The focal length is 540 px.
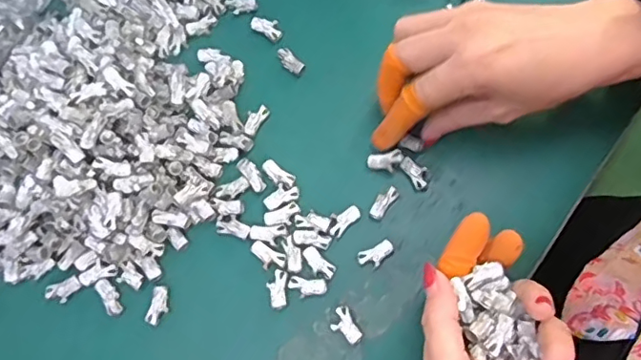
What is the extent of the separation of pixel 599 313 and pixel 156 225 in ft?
0.91

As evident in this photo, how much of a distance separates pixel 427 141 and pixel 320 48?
103mm

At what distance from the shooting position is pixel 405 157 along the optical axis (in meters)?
0.34

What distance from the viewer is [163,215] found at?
1.114 feet

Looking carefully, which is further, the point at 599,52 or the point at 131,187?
the point at 131,187

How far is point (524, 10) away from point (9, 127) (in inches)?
12.24

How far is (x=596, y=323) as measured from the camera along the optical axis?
1.076 ft

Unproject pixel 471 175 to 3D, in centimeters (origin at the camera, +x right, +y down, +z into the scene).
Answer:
(9.8, -0.3, 34.7)

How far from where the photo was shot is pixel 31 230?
13.43 inches

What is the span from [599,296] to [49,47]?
0.39 meters

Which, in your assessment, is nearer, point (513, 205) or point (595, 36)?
point (595, 36)

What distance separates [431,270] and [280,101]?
0.526 feet

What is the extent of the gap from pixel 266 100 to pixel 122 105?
0.09 m

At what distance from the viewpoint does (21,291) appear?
34.5 centimetres

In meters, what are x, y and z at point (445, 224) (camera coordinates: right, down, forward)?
(0.079, 0.028, 0.341)

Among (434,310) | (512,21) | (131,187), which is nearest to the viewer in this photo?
(434,310)

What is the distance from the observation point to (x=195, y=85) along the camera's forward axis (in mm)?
364

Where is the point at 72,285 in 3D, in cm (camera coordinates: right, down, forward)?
(-15.1, 6.5, 34.0)

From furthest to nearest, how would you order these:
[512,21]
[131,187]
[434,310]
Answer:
[131,187] → [512,21] → [434,310]

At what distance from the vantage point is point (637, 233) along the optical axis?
0.36 m

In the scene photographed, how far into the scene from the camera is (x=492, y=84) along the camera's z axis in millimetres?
293

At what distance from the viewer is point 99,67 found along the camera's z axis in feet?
1.15
